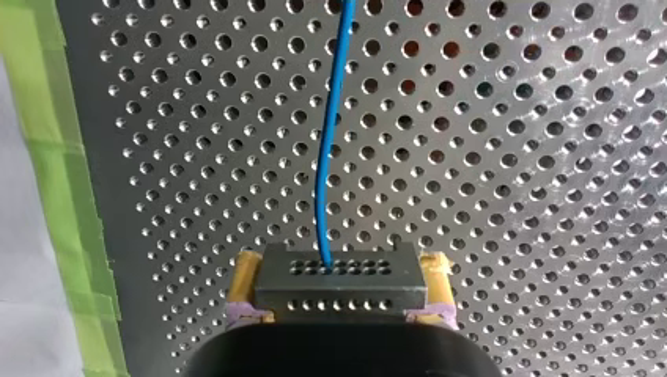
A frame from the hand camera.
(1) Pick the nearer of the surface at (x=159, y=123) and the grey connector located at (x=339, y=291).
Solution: The grey connector located at (x=339, y=291), I think.
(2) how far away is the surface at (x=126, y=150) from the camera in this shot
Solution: I'd estimate 29.9 centimetres.
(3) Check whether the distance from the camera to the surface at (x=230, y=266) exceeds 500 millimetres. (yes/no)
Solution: no
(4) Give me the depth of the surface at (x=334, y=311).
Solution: Maybe 11.5 centimetres.
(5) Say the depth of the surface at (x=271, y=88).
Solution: Somewhere near 26.6 centimetres.
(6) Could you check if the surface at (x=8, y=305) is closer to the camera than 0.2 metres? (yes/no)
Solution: no
